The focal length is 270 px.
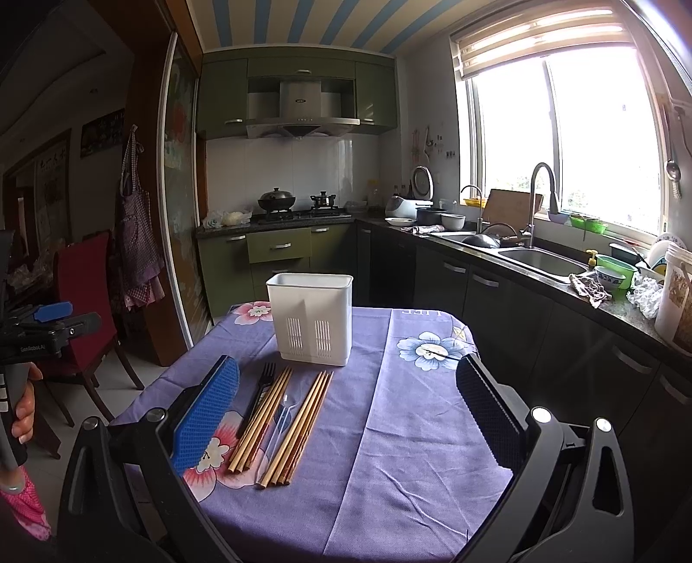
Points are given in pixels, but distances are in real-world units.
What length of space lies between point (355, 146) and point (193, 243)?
1.820 m

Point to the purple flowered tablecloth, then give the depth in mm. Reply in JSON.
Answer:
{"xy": [402, 416], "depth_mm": 361}

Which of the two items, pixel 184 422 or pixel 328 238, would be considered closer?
pixel 184 422

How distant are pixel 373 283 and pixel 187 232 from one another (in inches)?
56.78

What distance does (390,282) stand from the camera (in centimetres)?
171.7

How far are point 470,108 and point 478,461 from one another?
2.109 metres

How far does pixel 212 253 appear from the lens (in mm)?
1884

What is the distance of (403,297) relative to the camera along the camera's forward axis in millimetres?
1573

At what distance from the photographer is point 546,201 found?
1.099 m

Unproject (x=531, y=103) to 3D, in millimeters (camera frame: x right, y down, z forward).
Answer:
(1132, -1096, 1013)

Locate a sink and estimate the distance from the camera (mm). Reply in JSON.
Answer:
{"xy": [536, 260], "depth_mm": 1018}

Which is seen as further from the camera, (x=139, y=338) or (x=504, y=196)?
(x=139, y=338)

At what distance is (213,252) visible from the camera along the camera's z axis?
74.13 inches

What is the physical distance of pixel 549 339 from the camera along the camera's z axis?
621 mm

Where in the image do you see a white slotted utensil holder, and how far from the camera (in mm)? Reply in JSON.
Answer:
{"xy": [310, 317], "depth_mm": 455}

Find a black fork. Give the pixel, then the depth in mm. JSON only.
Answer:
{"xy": [257, 396], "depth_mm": 401}

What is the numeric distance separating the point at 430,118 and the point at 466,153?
19.09 inches

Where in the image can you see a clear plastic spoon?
(289, 401)

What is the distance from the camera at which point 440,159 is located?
1.808 meters

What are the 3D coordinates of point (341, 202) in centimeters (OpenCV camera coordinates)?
(-2.9, -84.7, 262.7)

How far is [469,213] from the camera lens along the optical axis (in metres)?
1.626

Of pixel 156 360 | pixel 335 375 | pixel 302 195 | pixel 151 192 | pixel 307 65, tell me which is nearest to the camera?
pixel 335 375
